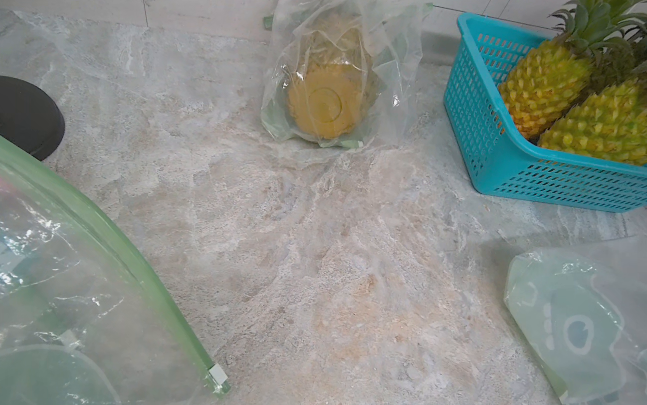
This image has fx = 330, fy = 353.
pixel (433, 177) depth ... 18.2 inches
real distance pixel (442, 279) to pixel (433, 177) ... 5.7 inches
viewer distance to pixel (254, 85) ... 18.4 inches
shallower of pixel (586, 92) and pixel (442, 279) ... pixel (442, 279)
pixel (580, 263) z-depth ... 13.8 inches
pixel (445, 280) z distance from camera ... 14.5 inches
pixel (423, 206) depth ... 16.7 inches
